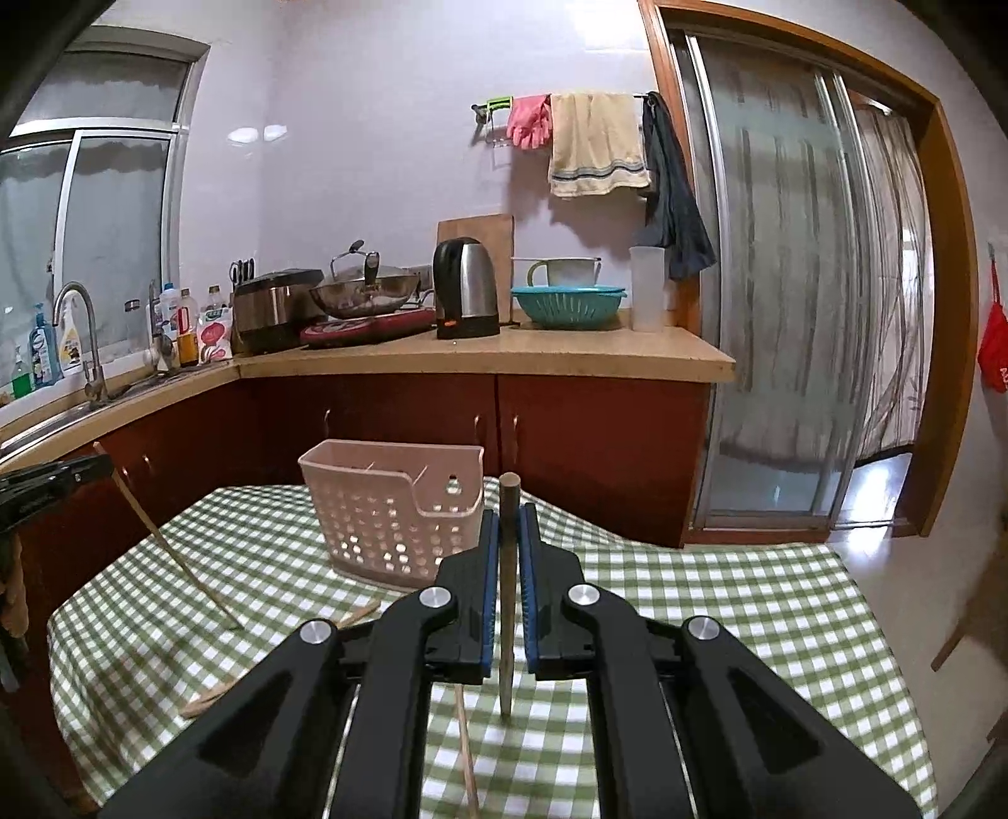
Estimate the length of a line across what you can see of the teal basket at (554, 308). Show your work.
Real span ≈ 23.9 cm
Opposite edges: (521, 307), (618, 307)
Span in pixels = 618 - 521 = 97 px
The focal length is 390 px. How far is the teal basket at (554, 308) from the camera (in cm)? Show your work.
Distance from the camera = focal length × real span / span in pixels = 390 × 23.9 / 97 = 96.1 cm
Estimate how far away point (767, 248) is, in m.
1.08
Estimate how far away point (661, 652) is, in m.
0.06
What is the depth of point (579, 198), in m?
1.01
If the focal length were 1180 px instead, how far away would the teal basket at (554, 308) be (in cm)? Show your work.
Distance from the camera = focal length × real span / span in pixels = 1180 × 23.9 / 97 = 290.7 cm
